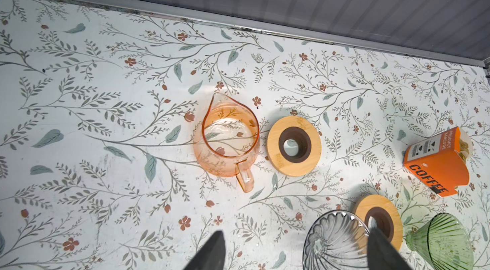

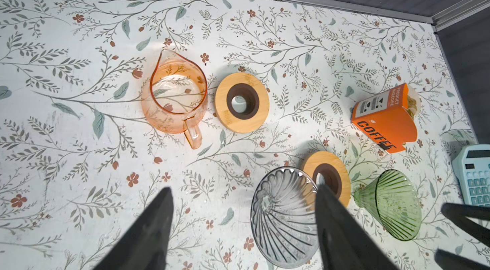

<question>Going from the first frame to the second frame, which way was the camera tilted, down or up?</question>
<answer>Down.</answer>
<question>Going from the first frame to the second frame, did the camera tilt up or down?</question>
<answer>Down.</answer>
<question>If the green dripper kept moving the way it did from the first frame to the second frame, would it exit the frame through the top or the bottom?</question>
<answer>The top.</answer>
